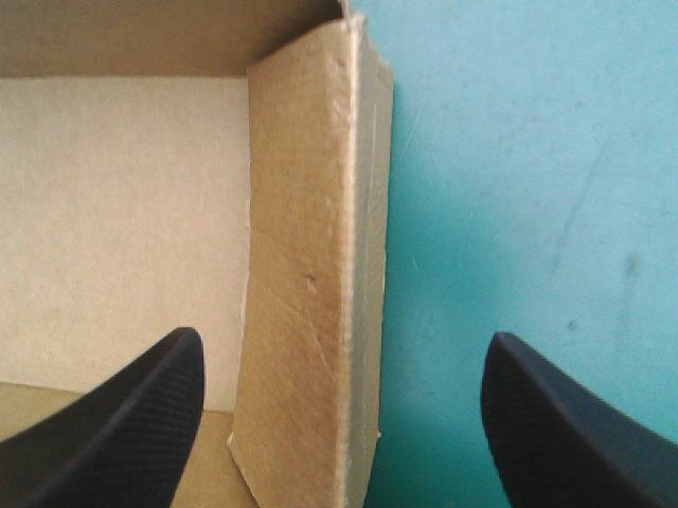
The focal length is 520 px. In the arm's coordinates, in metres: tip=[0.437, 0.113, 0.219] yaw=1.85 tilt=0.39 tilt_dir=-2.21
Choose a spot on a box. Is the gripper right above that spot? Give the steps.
Box: at (138, 122)
Spot straight below the gripper: (406, 282)
Error right in the picture ≈ -0.141 m
Error up in the picture ≈ 0.078 m
Picture right, in the arm's axes = (cos(yaw), sin(yaw)) = (cos(1.85), sin(1.85)) = (-0.276, 0.961)
Picture up, in the arm's axes = (-sin(yaw), cos(yaw)) = (-0.961, -0.276)
Move = error right × picture right + error up × picture up = -0.141 × (-0.276, 0.961) + 0.078 × (-0.961, -0.276) = (-0.036, -0.157) m
New position = tip + move = (0.437, 0.113) + (-0.036, -0.157) = (0.401, -0.044) m
Distance to move = √((-0.036)² + (-0.157)²) = 0.161 m
Lined up (within 0.02 m)? 0.161 ≥ 0.02, so no
